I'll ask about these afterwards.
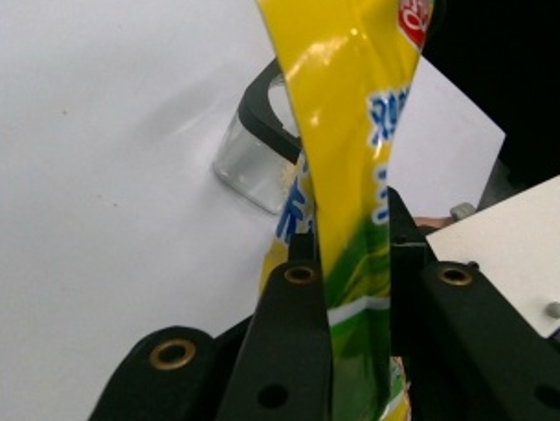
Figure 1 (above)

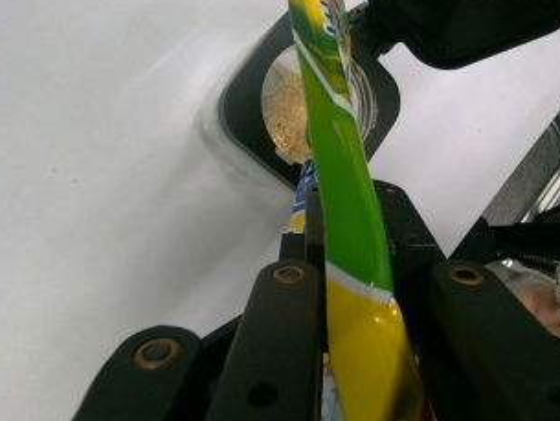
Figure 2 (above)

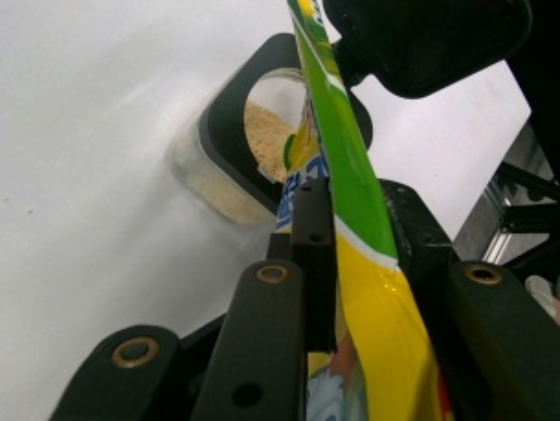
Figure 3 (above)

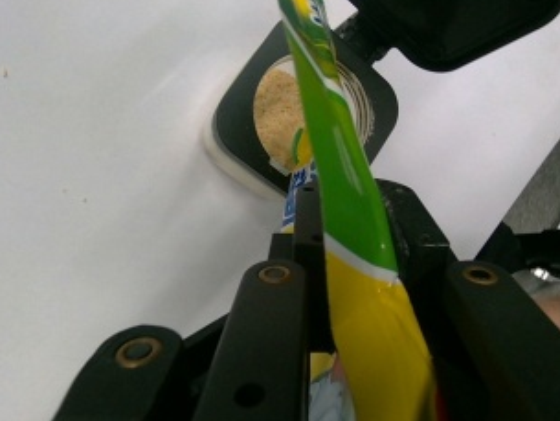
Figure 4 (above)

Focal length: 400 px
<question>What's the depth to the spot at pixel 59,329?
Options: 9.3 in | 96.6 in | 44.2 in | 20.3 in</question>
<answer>9.3 in</answer>
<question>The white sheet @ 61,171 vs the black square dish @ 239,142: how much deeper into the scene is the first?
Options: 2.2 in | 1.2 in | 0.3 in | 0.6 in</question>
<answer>2.2 in</answer>
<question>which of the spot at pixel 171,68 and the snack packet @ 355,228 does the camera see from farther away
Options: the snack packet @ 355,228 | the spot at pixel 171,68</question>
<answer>the spot at pixel 171,68</answer>
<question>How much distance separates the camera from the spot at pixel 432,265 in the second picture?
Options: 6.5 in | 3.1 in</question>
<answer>3.1 in</answer>
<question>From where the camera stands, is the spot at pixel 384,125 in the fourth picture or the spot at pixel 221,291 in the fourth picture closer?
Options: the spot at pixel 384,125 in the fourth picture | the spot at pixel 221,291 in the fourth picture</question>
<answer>the spot at pixel 384,125 in the fourth picture</answer>
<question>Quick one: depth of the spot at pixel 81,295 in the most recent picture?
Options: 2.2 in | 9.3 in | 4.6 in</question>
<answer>9.3 in</answer>
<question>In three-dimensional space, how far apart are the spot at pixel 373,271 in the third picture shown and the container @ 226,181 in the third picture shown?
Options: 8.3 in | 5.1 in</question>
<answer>5.1 in</answer>
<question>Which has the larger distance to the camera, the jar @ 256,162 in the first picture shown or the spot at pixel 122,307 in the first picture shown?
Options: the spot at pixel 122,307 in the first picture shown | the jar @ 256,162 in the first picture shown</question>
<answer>the jar @ 256,162 in the first picture shown</answer>
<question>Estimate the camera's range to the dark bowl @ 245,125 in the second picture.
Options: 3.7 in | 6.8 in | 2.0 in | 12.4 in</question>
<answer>6.8 in</answer>
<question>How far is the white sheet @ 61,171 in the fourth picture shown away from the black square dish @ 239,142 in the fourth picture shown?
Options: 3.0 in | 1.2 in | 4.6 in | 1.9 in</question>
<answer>4.6 in</answer>
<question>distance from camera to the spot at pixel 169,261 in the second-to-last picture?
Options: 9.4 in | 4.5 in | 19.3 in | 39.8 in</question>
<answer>9.4 in</answer>
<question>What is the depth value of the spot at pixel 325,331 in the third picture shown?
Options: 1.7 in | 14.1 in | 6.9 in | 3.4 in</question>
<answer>3.4 in</answer>
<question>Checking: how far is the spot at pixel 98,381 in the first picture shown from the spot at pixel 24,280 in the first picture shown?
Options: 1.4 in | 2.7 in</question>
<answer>2.7 in</answer>
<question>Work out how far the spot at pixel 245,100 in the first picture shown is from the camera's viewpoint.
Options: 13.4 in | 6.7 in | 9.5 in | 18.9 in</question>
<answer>9.5 in</answer>
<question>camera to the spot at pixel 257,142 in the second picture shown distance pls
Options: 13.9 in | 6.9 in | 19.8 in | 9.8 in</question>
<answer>6.9 in</answer>
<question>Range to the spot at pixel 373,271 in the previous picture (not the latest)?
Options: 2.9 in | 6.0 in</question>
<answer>2.9 in</answer>
